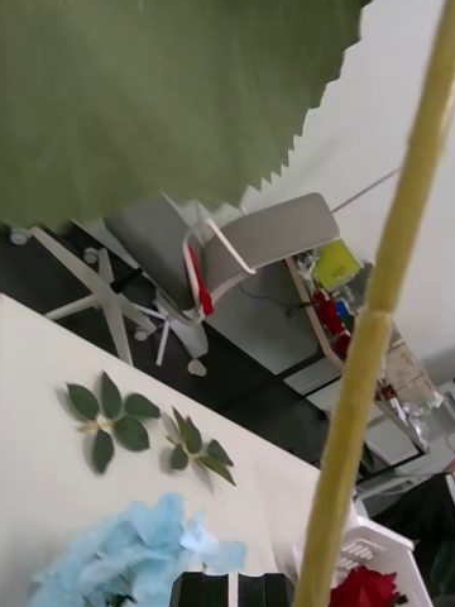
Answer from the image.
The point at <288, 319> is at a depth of 3.05 m.
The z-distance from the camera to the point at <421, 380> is 2.72 m.
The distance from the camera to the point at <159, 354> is 2.25 m.
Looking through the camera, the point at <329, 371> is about 3.61 m away.
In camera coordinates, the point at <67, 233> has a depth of 2.18 m.
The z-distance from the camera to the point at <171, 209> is 1.95 m.
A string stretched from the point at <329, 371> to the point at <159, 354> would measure 1.74 m.
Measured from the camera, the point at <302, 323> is 3.10 m away.
